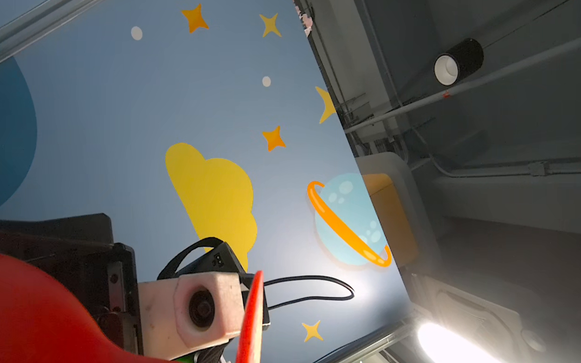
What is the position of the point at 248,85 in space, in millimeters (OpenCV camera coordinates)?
(-107, -204, 783)

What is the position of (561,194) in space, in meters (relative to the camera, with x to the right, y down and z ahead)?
(1.513, 0.109, 2.166)

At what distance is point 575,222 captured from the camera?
213.7 cm

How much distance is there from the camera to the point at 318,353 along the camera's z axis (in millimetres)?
844

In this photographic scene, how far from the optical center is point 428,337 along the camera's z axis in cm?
78.3

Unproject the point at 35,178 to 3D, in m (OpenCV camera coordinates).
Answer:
(-0.596, -0.013, 0.648)

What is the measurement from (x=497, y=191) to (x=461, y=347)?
212.9 centimetres

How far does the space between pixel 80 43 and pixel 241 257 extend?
58.9 centimetres

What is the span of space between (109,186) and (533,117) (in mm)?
3107

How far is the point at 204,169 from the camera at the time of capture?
757 mm

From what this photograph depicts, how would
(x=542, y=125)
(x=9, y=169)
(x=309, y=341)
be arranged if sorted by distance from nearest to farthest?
(x=9, y=169) → (x=309, y=341) → (x=542, y=125)

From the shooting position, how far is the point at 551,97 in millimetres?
2731

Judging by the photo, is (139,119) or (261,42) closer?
(139,119)

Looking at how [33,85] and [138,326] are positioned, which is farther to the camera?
[33,85]

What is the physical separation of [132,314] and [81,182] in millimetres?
651

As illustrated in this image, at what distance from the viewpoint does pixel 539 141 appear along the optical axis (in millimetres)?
2884

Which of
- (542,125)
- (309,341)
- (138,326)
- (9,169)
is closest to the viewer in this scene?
(138,326)

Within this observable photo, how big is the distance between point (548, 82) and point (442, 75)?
109.3 cm

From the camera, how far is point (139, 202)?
714mm

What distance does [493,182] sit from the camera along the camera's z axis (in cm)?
255.6

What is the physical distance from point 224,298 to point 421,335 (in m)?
0.82

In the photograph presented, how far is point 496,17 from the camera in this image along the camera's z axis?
2.87 metres

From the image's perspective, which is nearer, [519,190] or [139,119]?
[139,119]
